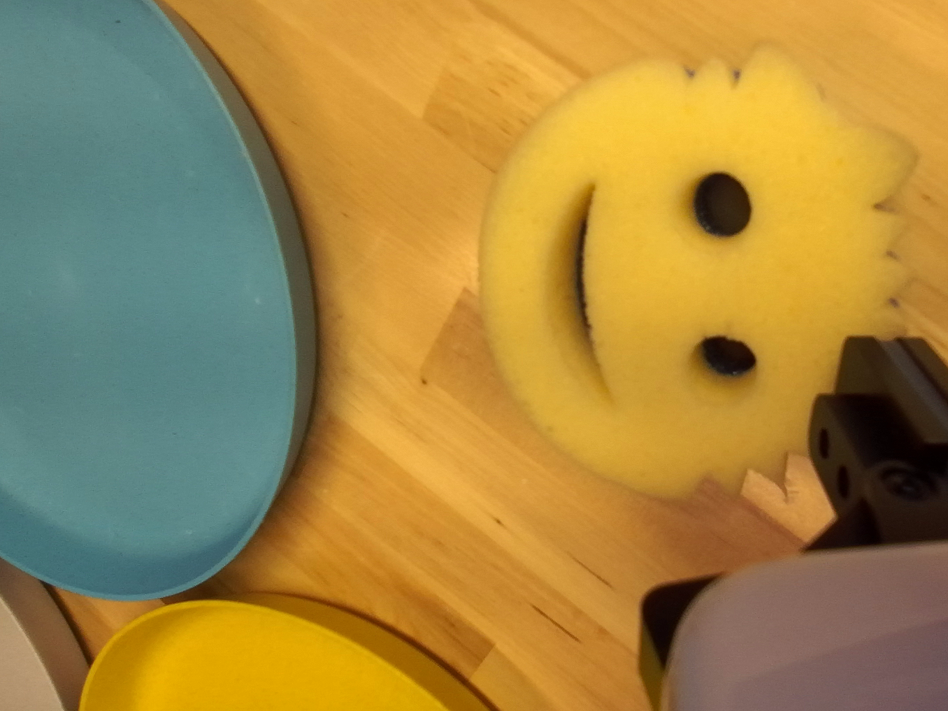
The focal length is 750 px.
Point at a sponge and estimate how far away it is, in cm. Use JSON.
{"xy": [654, 288], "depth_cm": 17.3}
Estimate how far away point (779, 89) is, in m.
0.154
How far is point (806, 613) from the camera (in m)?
0.073
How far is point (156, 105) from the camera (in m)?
0.252
